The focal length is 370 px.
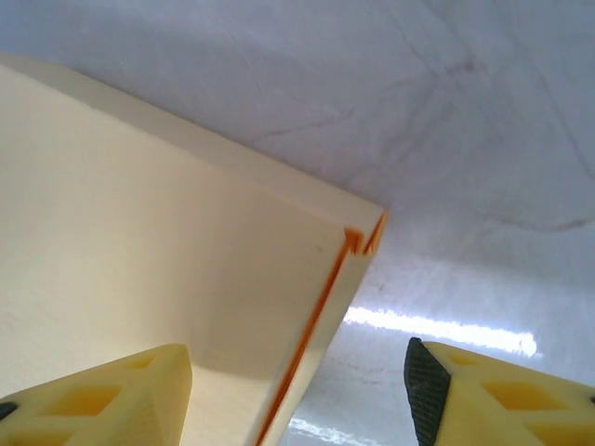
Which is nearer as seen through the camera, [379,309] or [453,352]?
[453,352]

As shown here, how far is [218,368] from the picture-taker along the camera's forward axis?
0.332 ft

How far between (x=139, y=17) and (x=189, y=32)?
0.023 meters

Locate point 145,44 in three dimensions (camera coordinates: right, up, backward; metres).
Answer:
(-0.057, 0.070, -0.140)

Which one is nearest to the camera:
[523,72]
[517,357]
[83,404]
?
[83,404]

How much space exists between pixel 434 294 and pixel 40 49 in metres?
0.193

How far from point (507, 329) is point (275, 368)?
77 millimetres

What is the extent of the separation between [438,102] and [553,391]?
3.12 inches

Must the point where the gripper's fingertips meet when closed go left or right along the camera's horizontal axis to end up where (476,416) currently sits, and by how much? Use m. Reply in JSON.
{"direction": "right", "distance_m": 0.028}

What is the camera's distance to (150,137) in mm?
97

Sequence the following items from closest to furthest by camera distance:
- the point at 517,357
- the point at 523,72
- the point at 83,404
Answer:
1. the point at 83,404
2. the point at 523,72
3. the point at 517,357

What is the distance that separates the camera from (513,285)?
0.372ft

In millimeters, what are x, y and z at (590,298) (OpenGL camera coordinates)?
(88, -22, -106)

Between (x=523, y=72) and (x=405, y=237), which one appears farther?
(x=405, y=237)

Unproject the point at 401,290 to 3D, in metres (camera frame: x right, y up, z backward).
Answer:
(0.038, -0.023, -0.127)

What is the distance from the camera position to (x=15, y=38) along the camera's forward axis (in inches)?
6.48

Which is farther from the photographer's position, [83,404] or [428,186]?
[428,186]

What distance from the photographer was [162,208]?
9.8 cm

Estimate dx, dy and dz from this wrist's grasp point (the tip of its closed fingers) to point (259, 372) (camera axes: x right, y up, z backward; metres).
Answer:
(-0.010, -0.005, -0.005)

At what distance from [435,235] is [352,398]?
76 mm

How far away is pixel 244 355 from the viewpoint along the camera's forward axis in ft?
0.321

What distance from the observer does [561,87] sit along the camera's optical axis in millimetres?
96

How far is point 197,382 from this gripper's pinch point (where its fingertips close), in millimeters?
33

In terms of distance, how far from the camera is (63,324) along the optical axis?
0.113 m

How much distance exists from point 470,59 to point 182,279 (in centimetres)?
10.1

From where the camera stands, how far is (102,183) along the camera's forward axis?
10.3cm

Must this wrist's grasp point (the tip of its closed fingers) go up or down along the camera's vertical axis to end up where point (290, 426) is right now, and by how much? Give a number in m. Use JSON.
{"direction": "down", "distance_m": 0.056}
